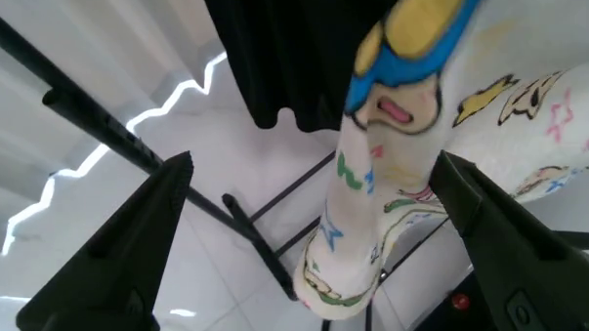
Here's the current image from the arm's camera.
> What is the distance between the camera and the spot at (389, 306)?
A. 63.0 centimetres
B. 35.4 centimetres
A.
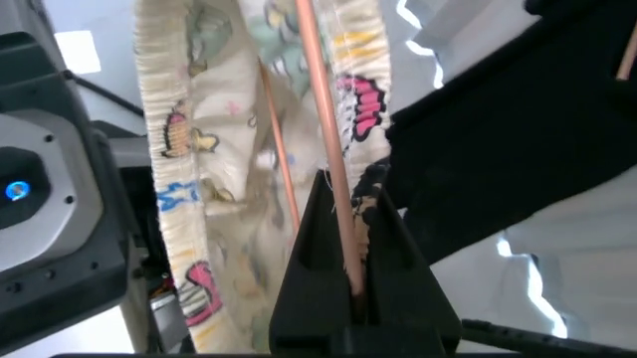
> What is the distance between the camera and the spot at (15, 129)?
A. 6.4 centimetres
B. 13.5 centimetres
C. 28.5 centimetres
C.
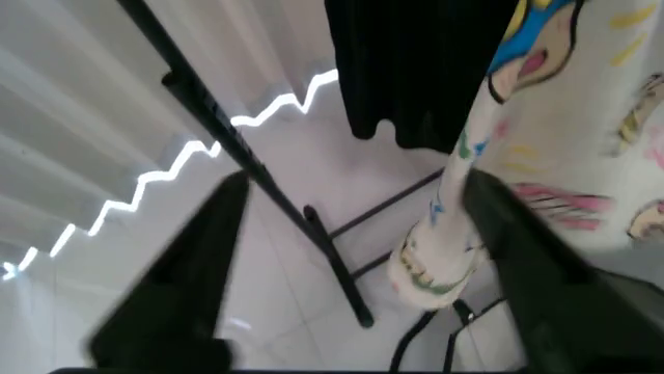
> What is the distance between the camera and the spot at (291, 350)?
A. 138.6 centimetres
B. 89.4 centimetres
B.
